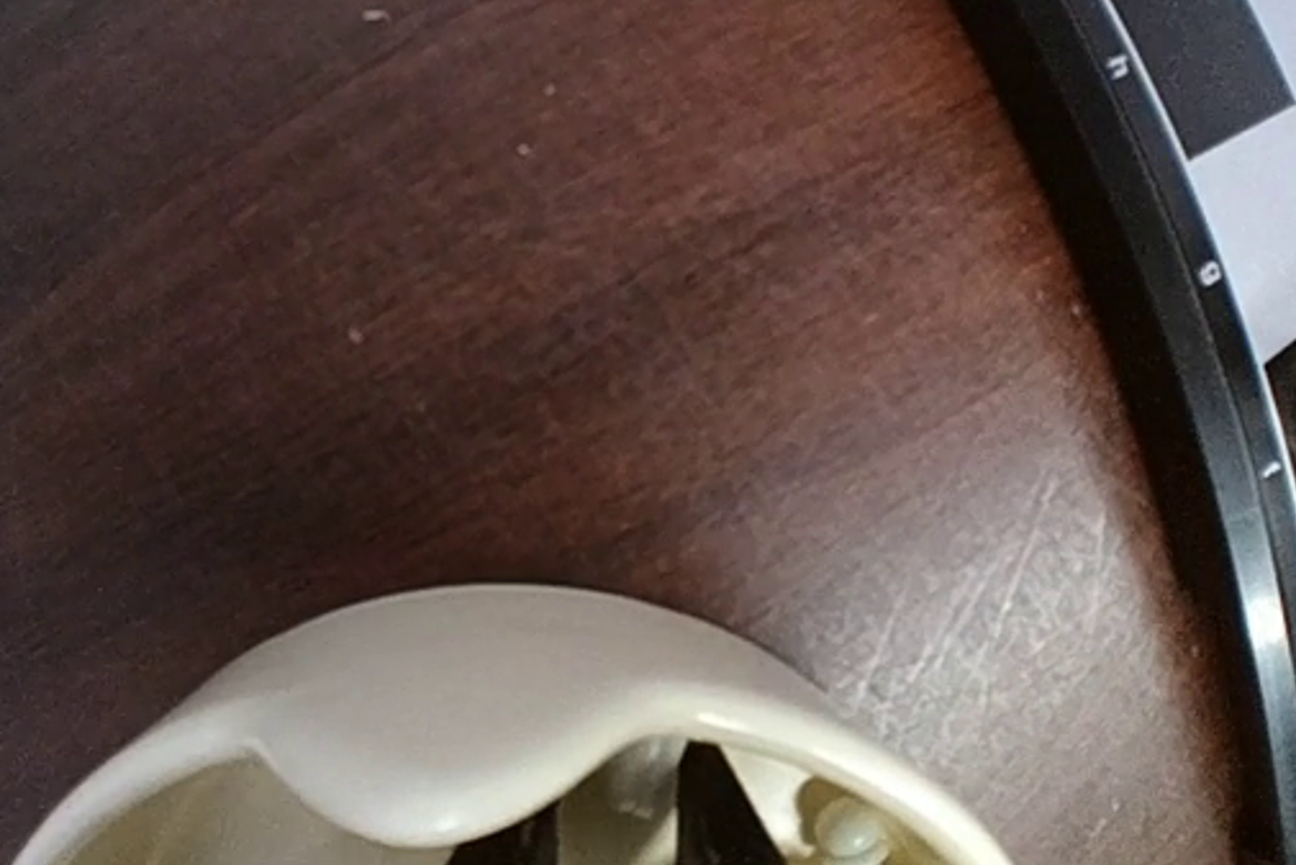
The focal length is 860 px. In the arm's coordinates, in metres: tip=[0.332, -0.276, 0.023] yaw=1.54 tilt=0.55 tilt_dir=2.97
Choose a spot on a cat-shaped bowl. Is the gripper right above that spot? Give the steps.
Cat-shaped bowl: pixel (396, 730)
Spot straight below the gripper: (618, 768)
Error right in the picture ~ -0.021 m
Error up in the picture ~ 0.018 m
Picture right, in the arm's axes = (cos(yaw), sin(yaw)) = (cos(1.54), sin(1.54)) = (0.031, 1.000)
Picture up, in the arm's axes = (-sin(yaw), cos(yaw)) = (-1.000, 0.031)
Move = error right * picture right + error up * picture up = -0.021 * (0.031, 1.000) + 0.018 * (-1.000, 0.031) = (-0.019, -0.020) m
Goal = tip + move = (0.332, -0.276) + (-0.019, -0.020) = (0.313, -0.296) m
Distance to move = sqrt((-0.019)**2 + (-0.020)**2) = 0.028 m
Lined up (within 0.02 m)? 0.028 >= 0.02, so no
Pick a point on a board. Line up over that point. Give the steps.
Board: pixel (1184, 11)
Spot straight below the gripper: (618, 768)
Error right in the picture ~ 0.085 m
Error up in the picture ~ 0.103 m
Picture right, in the arm's axes = (cos(yaw), sin(yaw)) = (cos(1.54), sin(1.54)) = (0.031, 1.000)
Picture up, in the arm's axes = (-sin(yaw), cos(yaw)) = (-1.000, 0.031)
Move = error right * picture right + error up * picture up = 0.085 * (0.031, 1.000) + 0.103 * (-1.000, 0.031) = (-0.100, 0.088) m
Goal = tip + move = (0.332, -0.276) + (-0.100, 0.088) = (0.232, -0.188) m
Distance to move = sqrt((-0.100)**2 + 0.088**2) = 0.133 m
Lined up before the move (within 0.02 m)? 0.133 >= 0.02, so no
